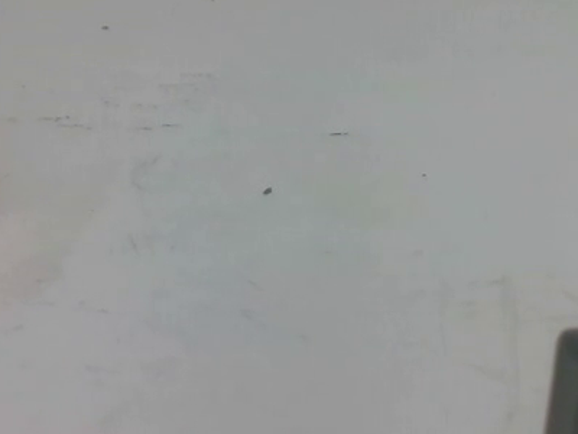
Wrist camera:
| depth of the point at (32, 431) (inches) | 11 |
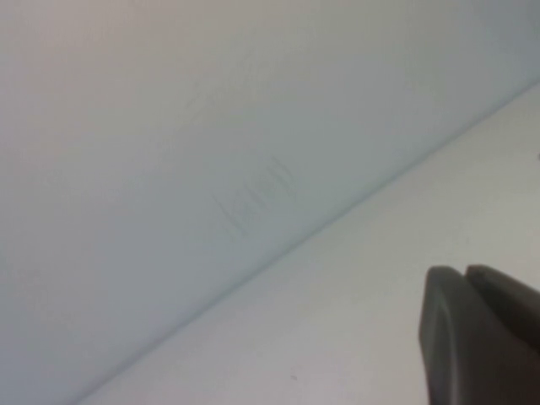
| depth of the pale wall at pixel (170, 126) (inches) | 26 |
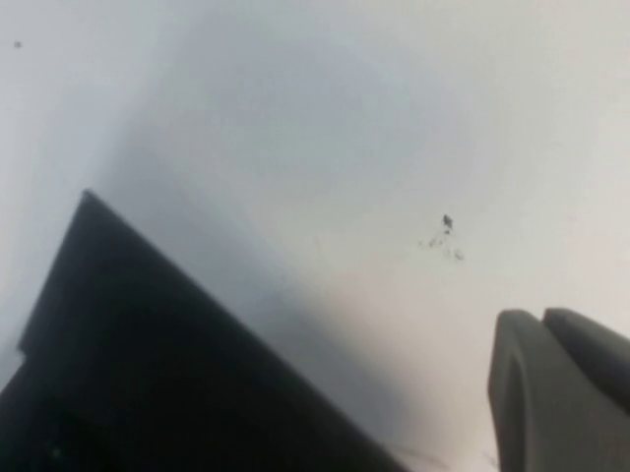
| depth of the point at (467, 79) (inches) | 8 |
